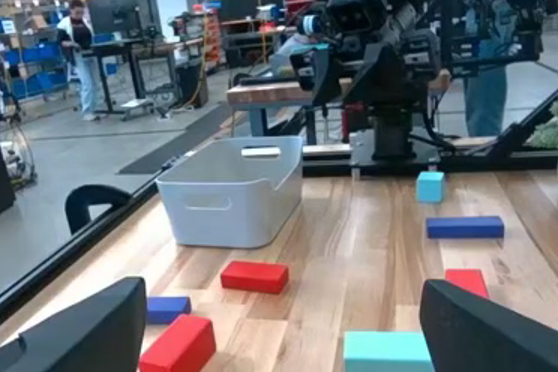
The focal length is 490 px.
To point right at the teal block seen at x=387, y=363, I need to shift 8 centimeters to the right and 14 centimeters down.
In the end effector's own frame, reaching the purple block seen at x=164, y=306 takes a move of 9 centimeters to the left, 17 centimeters down and 29 centimeters forward.
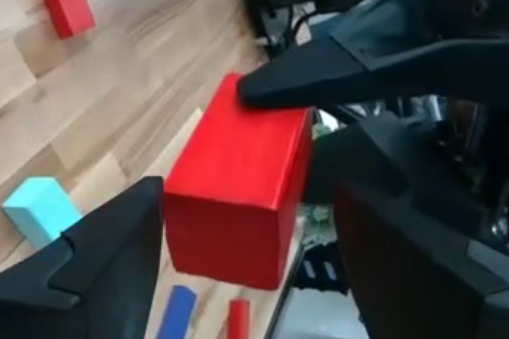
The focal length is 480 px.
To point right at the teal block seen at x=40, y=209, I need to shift 13 centimeters to the left and 12 centimeters down.
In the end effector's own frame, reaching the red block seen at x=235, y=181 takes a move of 0 centimeters to the left, 0 centimeters up and 1 centimeter forward.
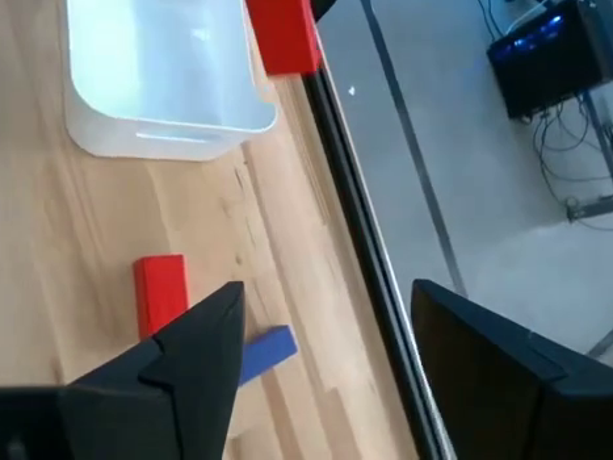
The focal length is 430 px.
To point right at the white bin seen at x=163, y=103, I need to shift 12 centimeters to the left and 3 centimeters up.
